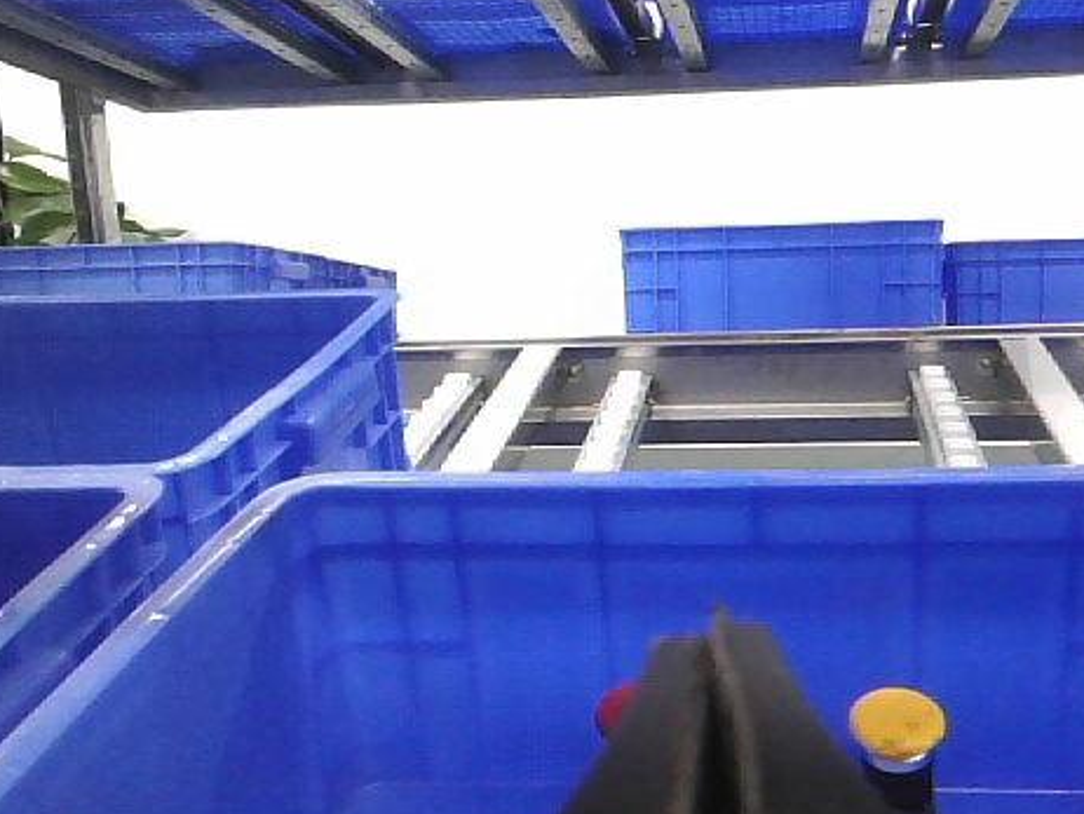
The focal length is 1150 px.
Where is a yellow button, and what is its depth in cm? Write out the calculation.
Location: (897, 721)
Endpoints: (869, 694), (927, 752)
Size in pixels = √((927 − 869)² + (752 − 694)²) = 82 px
Real size ≈ 3.4 cm
Distance from the camera = focal length × real size / size in pixels = 1150 × 3.4 / 82 = 47.7 cm
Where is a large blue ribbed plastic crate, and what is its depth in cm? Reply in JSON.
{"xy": [329, 733], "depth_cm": 53.4}
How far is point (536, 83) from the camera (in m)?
2.122
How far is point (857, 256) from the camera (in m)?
1.526
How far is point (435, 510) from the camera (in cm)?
50.9
